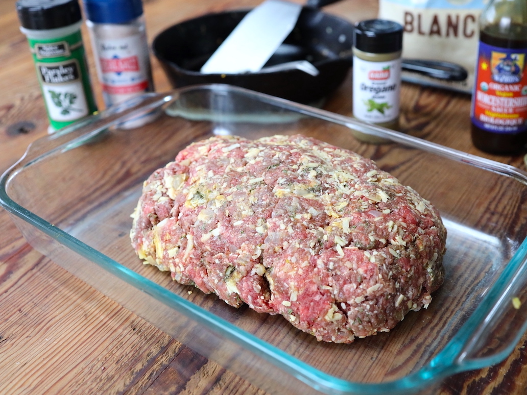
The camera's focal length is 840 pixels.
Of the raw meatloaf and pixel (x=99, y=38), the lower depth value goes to the raw meatloaf.
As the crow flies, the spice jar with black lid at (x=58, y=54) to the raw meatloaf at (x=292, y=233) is 27.6 centimeters.
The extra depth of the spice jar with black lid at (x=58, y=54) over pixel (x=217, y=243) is 14.0 centimeters.
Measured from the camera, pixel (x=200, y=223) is 53.4 centimeters away.
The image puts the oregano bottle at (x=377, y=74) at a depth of 65.8 centimeters.
